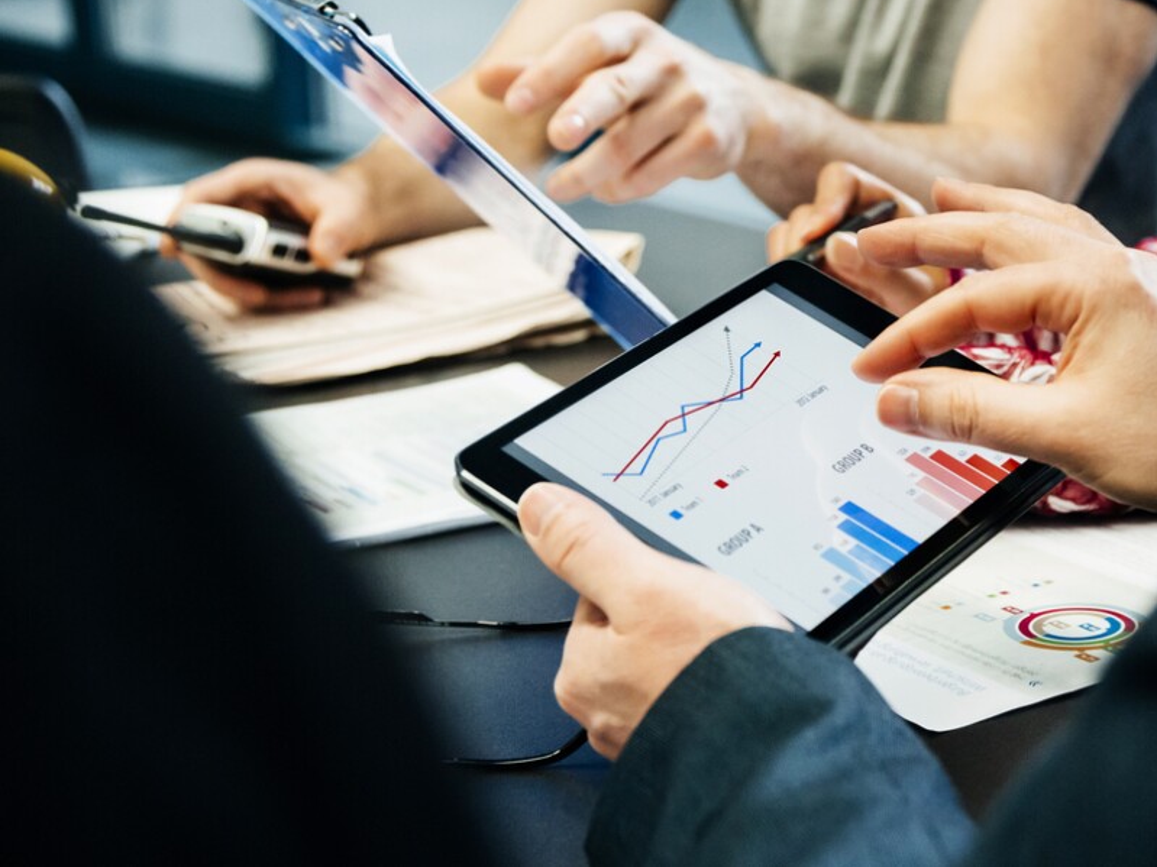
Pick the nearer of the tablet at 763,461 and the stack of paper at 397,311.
The tablet, it seems.

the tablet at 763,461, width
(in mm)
Around 133 mm across.

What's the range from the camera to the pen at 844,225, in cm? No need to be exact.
119 cm.

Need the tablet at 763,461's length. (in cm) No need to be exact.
Best guess, 23 cm.

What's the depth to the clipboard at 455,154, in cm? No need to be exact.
Around 113 cm.

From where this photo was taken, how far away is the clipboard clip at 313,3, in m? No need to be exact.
About 1.13 m from the camera.

